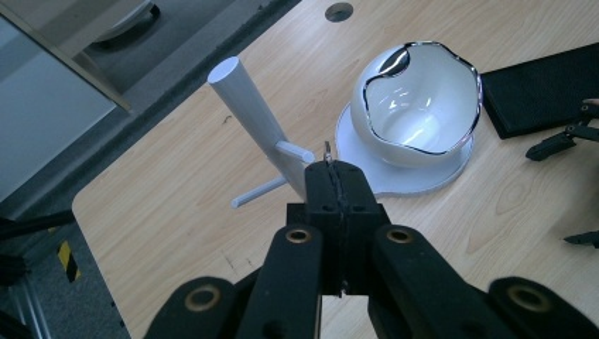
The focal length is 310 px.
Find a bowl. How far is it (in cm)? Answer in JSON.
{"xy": [417, 95], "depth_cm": 37.8}
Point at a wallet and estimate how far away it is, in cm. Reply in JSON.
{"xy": [536, 91], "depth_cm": 36.3}
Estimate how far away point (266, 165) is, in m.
0.431
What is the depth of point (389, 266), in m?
0.064
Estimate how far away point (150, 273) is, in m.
0.405
